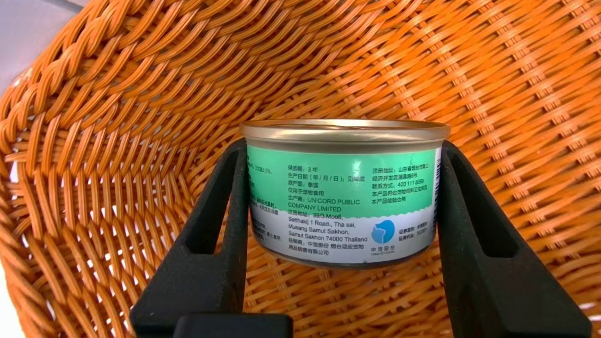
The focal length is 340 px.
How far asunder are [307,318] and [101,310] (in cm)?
9.3

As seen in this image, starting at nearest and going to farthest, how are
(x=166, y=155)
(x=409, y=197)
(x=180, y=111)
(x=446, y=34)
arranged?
1. (x=409, y=197)
2. (x=446, y=34)
3. (x=180, y=111)
4. (x=166, y=155)

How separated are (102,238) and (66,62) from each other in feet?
0.267

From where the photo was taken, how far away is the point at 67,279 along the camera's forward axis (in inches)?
5.69

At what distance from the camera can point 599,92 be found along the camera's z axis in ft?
0.403

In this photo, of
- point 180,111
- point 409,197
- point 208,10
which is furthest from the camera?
point 180,111

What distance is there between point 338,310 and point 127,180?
122mm

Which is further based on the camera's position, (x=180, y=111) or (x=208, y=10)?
(x=180, y=111)

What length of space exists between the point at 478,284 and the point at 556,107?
0.091 m

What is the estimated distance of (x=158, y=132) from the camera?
17.0 centimetres

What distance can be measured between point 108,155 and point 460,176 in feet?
0.497

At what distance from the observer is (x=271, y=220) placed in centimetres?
10.3

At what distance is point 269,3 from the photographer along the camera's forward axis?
0.410 ft

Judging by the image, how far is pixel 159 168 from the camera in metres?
0.184

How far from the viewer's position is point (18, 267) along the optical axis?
0.136 m

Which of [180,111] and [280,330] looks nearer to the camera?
[280,330]

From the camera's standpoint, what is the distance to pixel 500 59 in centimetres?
13.4

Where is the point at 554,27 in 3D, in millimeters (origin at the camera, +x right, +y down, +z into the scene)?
(96, -54, 126)

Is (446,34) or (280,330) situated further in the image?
(446,34)

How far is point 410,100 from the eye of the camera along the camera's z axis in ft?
0.483

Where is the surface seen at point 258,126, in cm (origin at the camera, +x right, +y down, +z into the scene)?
(-1.2, -1.2, 10.1)

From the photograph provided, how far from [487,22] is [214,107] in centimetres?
12.4

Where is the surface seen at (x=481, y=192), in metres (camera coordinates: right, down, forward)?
(0.052, 0.007, 0.098)
